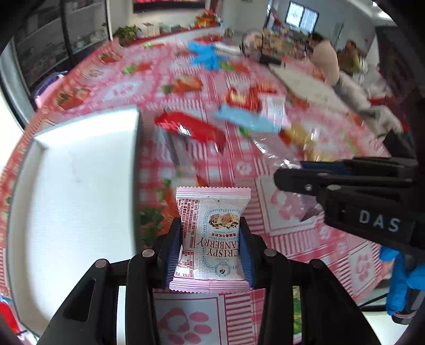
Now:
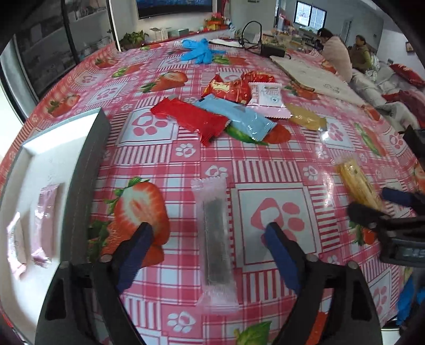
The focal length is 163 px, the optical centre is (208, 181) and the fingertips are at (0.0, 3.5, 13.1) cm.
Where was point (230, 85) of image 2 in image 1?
[246, 98]
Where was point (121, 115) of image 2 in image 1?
[149, 113]
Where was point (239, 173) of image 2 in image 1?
[259, 168]
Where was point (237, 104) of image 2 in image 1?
[252, 114]
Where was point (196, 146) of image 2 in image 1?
[225, 146]
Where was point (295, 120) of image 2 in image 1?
[294, 130]
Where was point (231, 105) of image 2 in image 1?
[247, 115]
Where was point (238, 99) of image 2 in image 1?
[252, 109]
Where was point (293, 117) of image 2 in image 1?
[293, 127]
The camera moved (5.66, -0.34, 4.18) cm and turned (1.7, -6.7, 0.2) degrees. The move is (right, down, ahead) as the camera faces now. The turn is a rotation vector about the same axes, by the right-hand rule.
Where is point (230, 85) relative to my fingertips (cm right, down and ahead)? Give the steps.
In image 1: (246, 98)
Lens distortion: significant, but it mostly cancels in the depth
With the camera's turn undone = (246, 98) rotated by (-1.7, 6.7, -0.2) degrees = (266, 101)
Parallax in x = 266 - 230 = 36 px
Pixels from centre = 266 - 208 = 58 px
Depth = (focal length · move right - pixels from centre · move ahead) / parallax = (163 · 5.66 - 58 · 4.18) / 36 = (922.58 - 242.44) / 36 = 680.14 / 36 = 18.9 cm
Right of the camera ≈ 3.0 cm
Down from the camera ≈ -12.7 cm
From the fingertips = (right, down, depth) - fingertips = (3.0, -12.7, 18.9) - (0.0, 3.5, 13.1) = (3.0, -16.2, 5.8) cm
Between the fingers? no
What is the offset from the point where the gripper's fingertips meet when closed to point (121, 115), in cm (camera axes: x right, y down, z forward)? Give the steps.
In image 1: (149, 113)
Lens distortion: too large to triangulate
Estimated depth ≈ 18.9 cm
Right of the camera ≈ -12.0 cm
Down from the camera ≈ -9.0 cm
From the fingertips = (right, down, depth) - fingertips = (-12.0, -9.0, 18.9) - (0.0, 3.5, 13.1) = (-12.0, -12.5, 5.8) cm
Between the fingers? no
